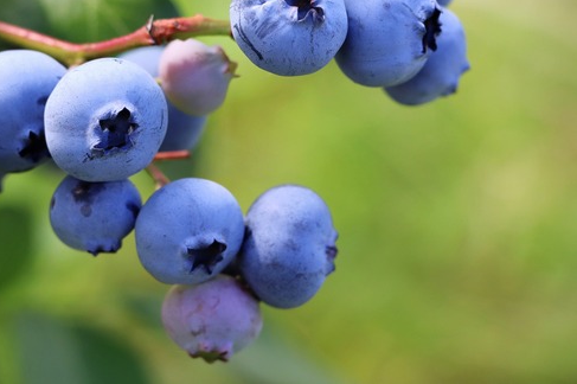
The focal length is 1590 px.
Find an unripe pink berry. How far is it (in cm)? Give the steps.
Pixel: (211, 318)
Edge pixels: (160, 313), (262, 320)
Span in the image = sqrt((262 - 160)^2 + (320 - 313)^2) = 102 px
True span ≈ 1.2 cm
Depth = focal length * true span / span in the image = 1590 * 1.2 / 102 = 18.7 cm
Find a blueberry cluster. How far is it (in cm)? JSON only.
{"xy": [111, 134], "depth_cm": 17.8}
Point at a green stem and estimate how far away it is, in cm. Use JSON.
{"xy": [107, 46], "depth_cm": 19.2}
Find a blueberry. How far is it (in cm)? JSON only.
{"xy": [388, 19], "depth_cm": 18.2}
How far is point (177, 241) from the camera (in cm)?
18.4
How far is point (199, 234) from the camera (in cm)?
18.4
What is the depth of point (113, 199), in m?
0.19
